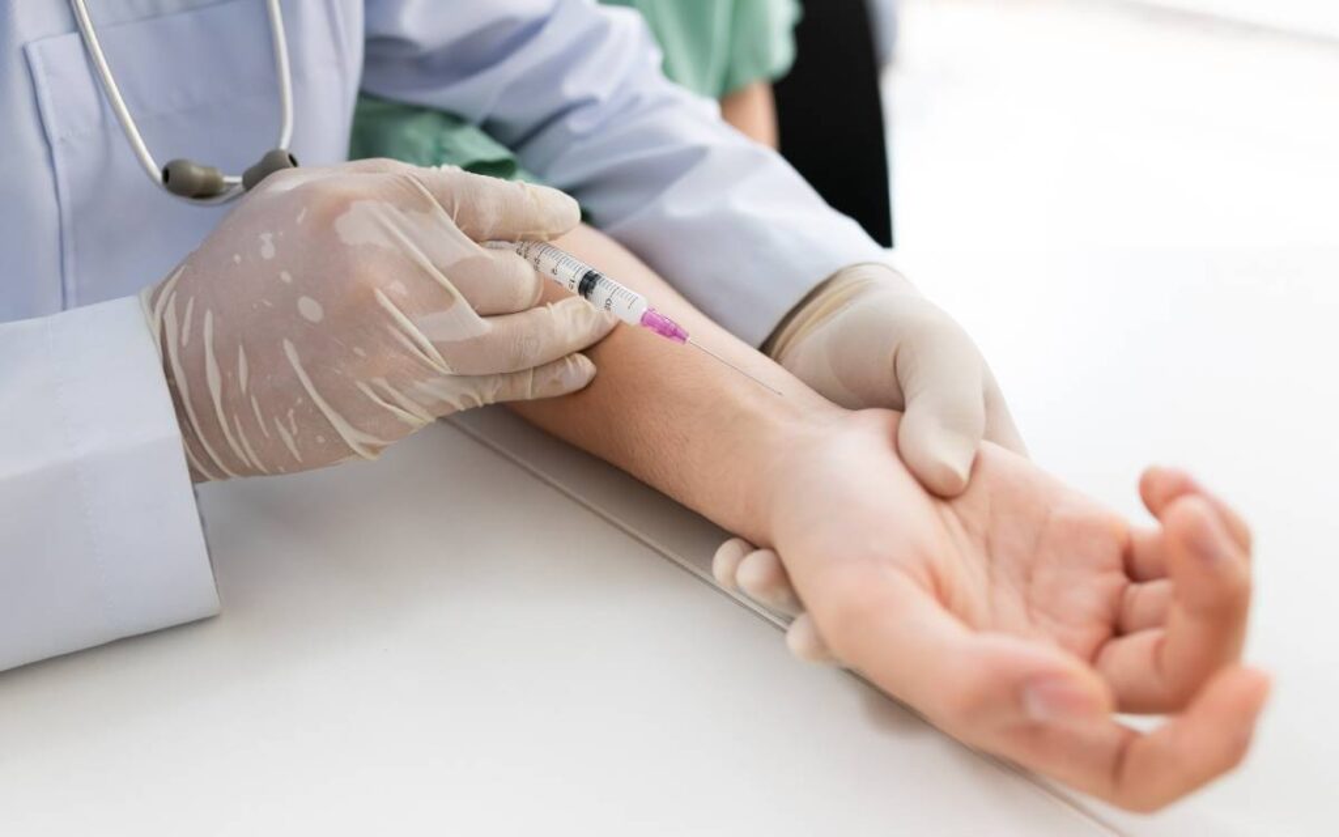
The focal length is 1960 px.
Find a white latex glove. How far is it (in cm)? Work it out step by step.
Pixel: (361, 314)
Edge pixels: (165, 366), (574, 225)
Apparent size = sqrt((574 - 165)**2 + (366 - 225)**2) = 433 px
Actual size ~ 13.2 cm
Distance = focal length * actual size / apparent size = 1960 * 13.2 / 433 = 59.8 cm
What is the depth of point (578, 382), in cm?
64.0
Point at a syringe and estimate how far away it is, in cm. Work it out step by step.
Pixel: (607, 294)
Edge pixels: (492, 241), (778, 391)
Apparent size = sqrt((778 - 492)**2 + (391 - 241)**2) = 323 px
Actual size ~ 10.1 cm
Distance = focal length * actual size / apparent size = 1960 * 10.1 / 323 = 61.3 cm
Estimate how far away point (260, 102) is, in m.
0.68
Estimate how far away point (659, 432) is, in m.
0.62
